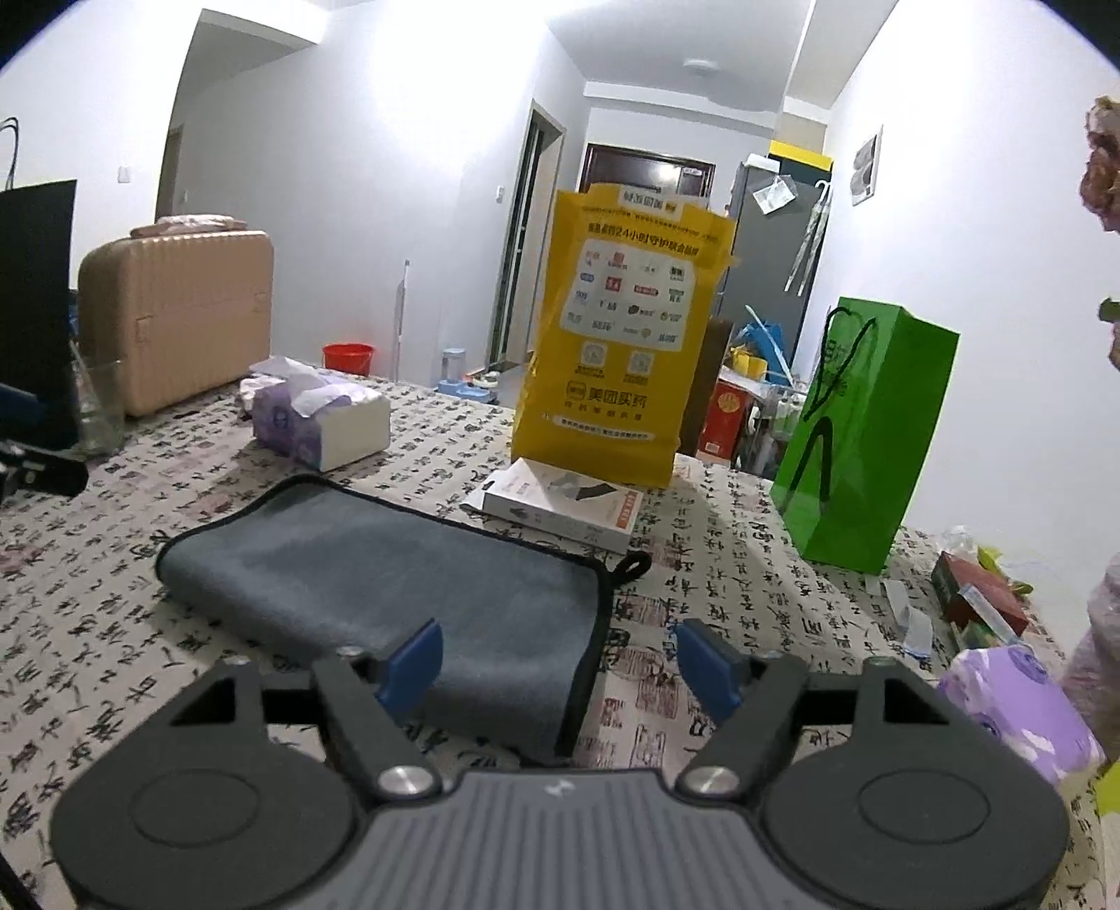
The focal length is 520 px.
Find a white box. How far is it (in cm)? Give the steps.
Position in the image: (561, 501)
Opposite edges: (486, 481), (634, 524)
Size in the image = √((634 - 486)² + (524 - 481)²) = 154 px
Real size ≈ 13.7 cm
Depth = focal length · real size / size in the image = 520 · 13.7 / 154 = 46.3 cm
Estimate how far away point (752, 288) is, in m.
2.662
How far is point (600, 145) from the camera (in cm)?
390.8
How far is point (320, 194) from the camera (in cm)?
257.6
